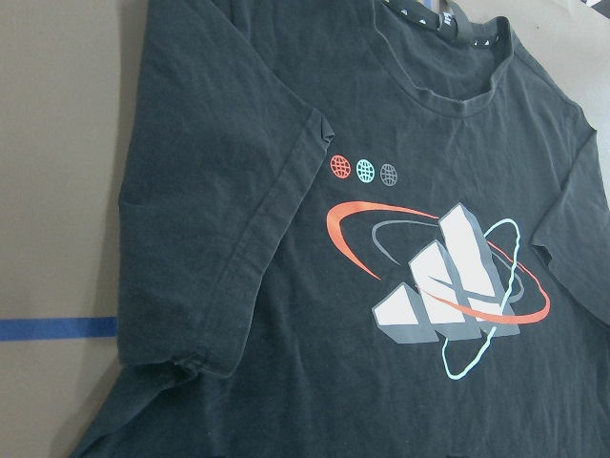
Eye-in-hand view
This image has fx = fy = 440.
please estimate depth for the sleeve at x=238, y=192 It's about 265 millimeters away.
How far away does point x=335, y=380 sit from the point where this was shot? Maybe 287 millimeters.
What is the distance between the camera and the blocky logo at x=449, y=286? Close to 361 millimeters.
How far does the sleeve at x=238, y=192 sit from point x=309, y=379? Somewhere around 124 millimeters.
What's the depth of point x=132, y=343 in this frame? Looks like 212 millimeters.
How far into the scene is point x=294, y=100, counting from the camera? Somewhere near 304 millimeters.
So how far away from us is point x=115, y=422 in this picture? About 215 millimeters.
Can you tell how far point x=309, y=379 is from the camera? About 276 millimeters.
